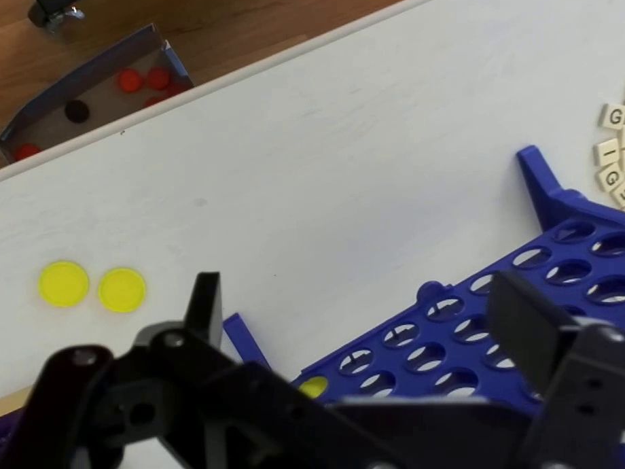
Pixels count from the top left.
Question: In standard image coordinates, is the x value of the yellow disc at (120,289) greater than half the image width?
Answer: no

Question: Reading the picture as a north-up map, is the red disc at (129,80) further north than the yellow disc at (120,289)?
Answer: yes

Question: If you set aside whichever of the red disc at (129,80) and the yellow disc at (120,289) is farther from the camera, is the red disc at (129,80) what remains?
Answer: no

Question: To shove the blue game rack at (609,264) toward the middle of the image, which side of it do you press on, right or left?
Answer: right

